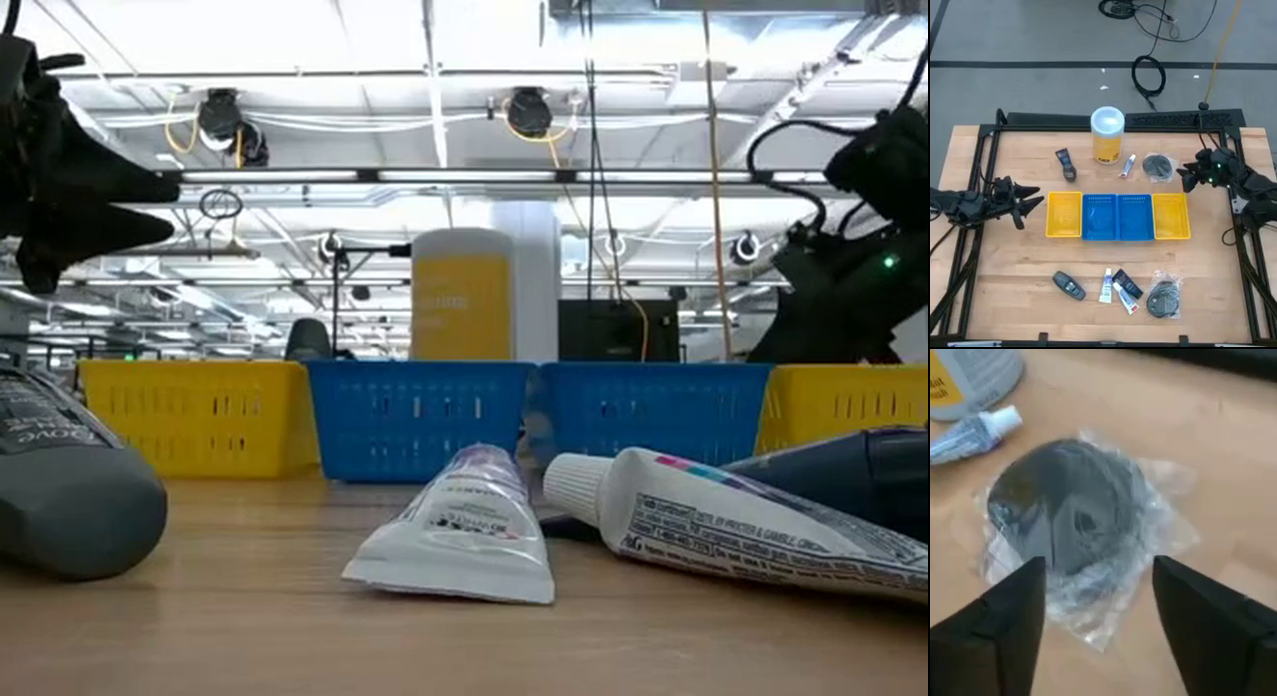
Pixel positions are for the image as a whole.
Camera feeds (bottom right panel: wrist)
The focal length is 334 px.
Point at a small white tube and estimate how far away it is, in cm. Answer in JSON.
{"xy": [958, 442], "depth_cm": 24.9}
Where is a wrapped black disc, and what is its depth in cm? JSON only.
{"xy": [1070, 526], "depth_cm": 18.6}
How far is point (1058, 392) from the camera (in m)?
0.285
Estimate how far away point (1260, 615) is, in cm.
6.5
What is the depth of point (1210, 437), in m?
0.212
